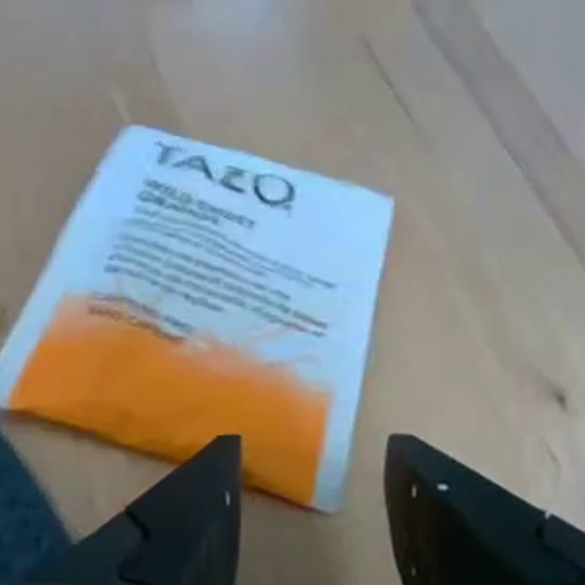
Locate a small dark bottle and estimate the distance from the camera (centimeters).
no small dark bottle in view
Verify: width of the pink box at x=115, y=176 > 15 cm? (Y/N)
pink box not visible
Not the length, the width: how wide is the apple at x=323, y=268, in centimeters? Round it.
not visible
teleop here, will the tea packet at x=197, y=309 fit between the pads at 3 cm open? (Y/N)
N
